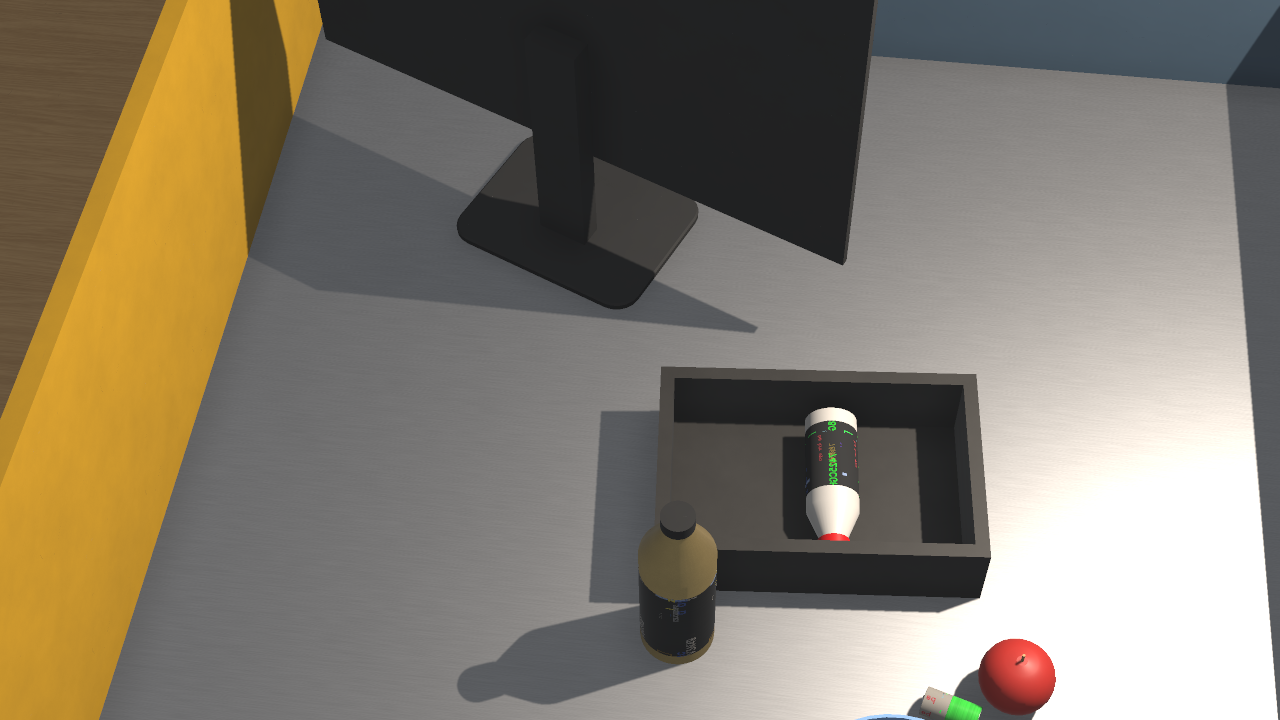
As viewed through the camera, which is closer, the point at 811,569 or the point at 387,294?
the point at 811,569

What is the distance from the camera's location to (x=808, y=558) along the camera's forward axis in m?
1.67

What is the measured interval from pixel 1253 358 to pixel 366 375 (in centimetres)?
89.1

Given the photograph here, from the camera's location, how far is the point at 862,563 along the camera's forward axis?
166.9 centimetres

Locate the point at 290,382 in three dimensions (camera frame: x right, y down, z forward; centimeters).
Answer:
(-35.1, 2.3, 186.5)

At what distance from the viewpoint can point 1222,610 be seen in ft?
5.58

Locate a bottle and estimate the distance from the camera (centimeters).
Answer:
(832,473), 173.1 centimeters

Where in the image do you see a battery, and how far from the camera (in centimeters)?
(947,706), 162.1 centimeters

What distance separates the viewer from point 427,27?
186.5 cm

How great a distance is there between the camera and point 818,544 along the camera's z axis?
1.66m

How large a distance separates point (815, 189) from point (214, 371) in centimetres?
63.3

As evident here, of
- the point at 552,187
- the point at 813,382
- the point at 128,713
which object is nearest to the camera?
the point at 128,713

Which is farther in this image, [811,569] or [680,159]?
[680,159]

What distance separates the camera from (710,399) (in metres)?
1.80

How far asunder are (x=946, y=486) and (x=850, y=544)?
6.49 inches

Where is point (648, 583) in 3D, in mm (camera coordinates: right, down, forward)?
(7, 190, 1578)

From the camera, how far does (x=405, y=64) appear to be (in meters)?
1.93

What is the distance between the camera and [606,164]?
2018 mm

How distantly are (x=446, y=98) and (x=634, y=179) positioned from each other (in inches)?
9.85
